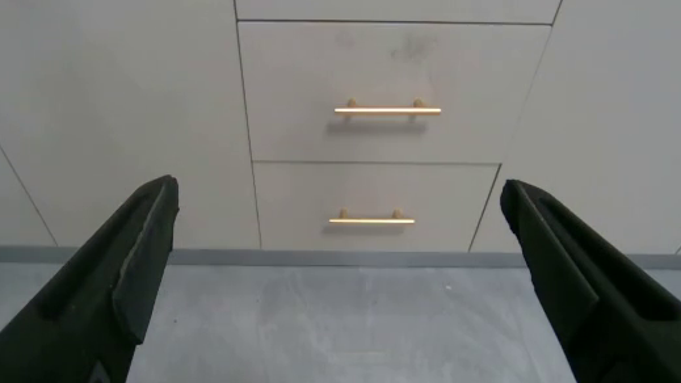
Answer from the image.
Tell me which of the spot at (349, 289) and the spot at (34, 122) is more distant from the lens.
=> spot at (349, 289)
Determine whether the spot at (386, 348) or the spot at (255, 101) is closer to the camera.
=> spot at (255, 101)
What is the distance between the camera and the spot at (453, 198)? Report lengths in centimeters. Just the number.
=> 81.6
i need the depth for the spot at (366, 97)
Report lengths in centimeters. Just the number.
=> 65.8
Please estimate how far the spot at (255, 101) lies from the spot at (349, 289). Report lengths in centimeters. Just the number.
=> 43.0
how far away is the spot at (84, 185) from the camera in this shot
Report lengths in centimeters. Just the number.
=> 74.3
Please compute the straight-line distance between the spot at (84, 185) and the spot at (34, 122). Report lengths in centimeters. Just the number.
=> 13.9
